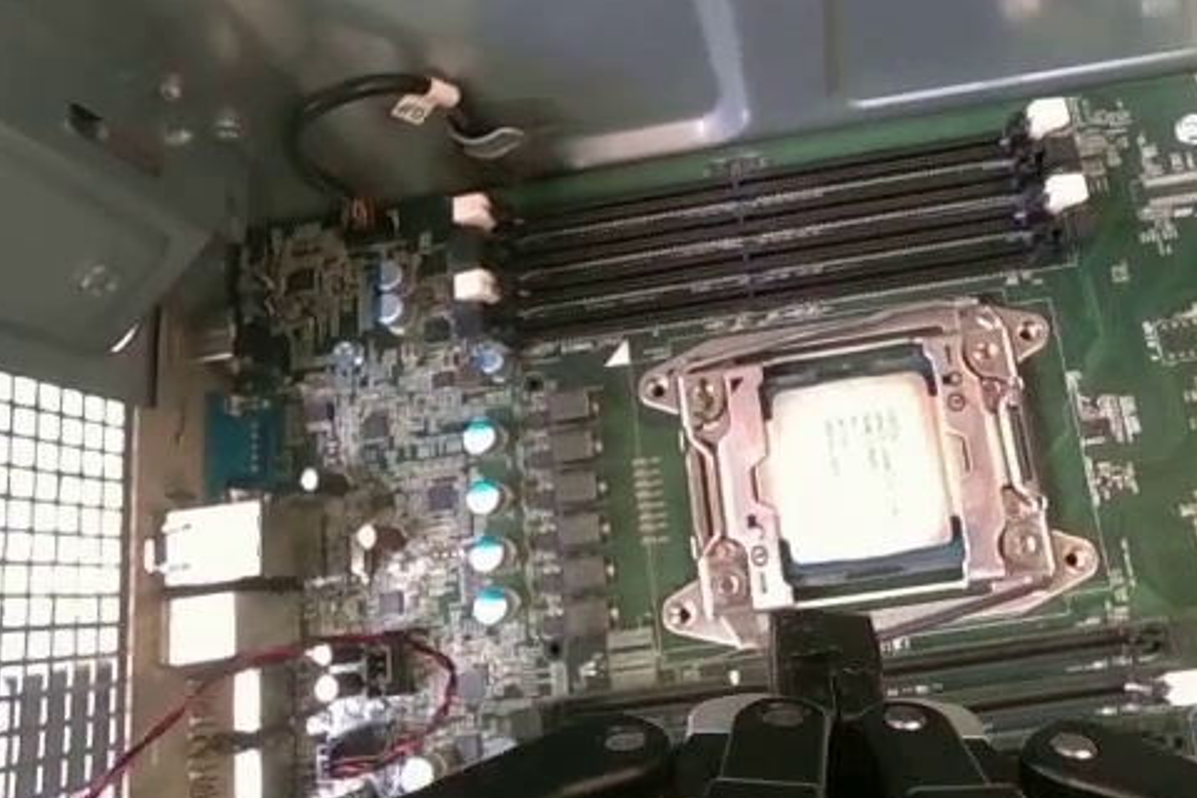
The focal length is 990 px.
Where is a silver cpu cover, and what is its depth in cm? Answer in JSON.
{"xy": [1003, 465], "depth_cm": 23.2}
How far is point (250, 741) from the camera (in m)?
0.226
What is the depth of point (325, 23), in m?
0.197
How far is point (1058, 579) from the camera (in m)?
0.229
